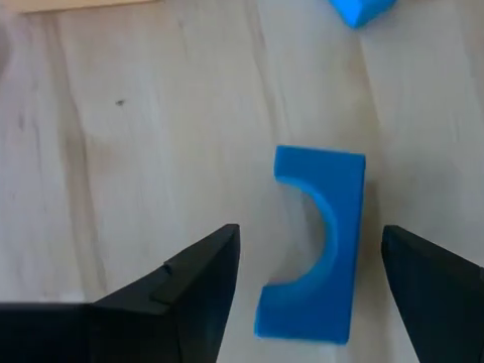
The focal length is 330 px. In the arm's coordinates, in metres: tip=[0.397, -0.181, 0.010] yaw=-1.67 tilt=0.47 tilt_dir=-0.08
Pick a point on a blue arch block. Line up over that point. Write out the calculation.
Blue arch block: at (344, 238)
Where the gripper would land: (314, 238)
Offset right in the picture ≈ 0.008 m
Offset up in the picture ≈ 0.001 m
Picture right, in the arm's axes = (cos(yaw), sin(yaw)) = (cos(-1.67), sin(-1.67)) = (-0.099, -0.995)
Picture up, in the arm's axes = (-sin(yaw), cos(yaw)) = (0.995, -0.099)
Move = offset right × picture right + offset up × picture up = 0.008 × (-0.099, -0.995) + 0.001 × (0.995, -0.099) = (0.000, -0.008) m
New position = tip + move = (0.397, -0.181) + (0.000, -0.008) = (0.397, -0.189) m
Distance to move = √(0.000² + (-0.008)²) = 0.008 m
Already lined up (within 0.02 m)? 0.008 < 0.02, so yes
